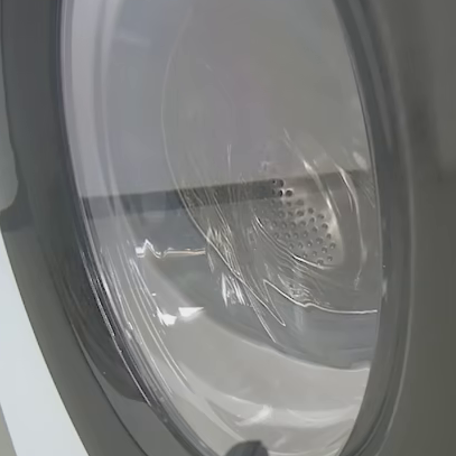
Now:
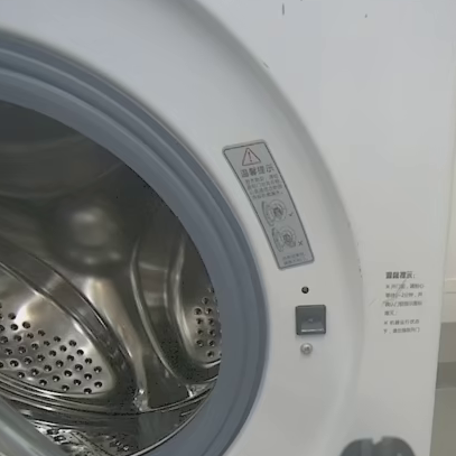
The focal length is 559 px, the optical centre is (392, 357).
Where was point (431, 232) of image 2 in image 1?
out of view
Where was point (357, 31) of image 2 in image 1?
out of view
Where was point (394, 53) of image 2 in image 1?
out of view
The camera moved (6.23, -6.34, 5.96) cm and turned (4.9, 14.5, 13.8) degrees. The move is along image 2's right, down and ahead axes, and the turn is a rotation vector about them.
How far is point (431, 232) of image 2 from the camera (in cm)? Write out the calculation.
Same point in image 1: out of view, so can't triangulate
Estimated depth ≈ 37.2 cm
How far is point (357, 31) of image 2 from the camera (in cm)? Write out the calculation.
Same point in image 1: out of view, so can't triangulate
Estimated depth ≈ 31.0 cm
